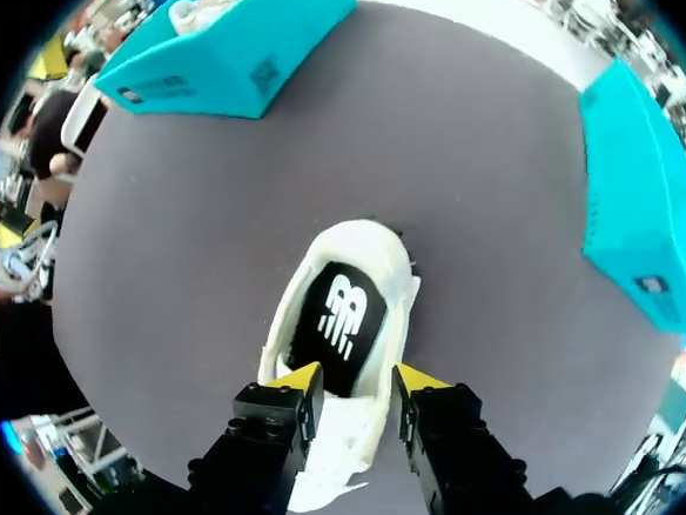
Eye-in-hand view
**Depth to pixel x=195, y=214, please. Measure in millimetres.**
244 millimetres

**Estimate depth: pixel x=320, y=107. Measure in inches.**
9.4 inches

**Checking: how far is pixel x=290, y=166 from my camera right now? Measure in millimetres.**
235 millimetres

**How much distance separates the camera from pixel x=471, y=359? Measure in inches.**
7.8 inches

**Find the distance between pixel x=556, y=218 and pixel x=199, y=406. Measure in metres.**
0.473 metres

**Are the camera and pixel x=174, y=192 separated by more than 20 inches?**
no

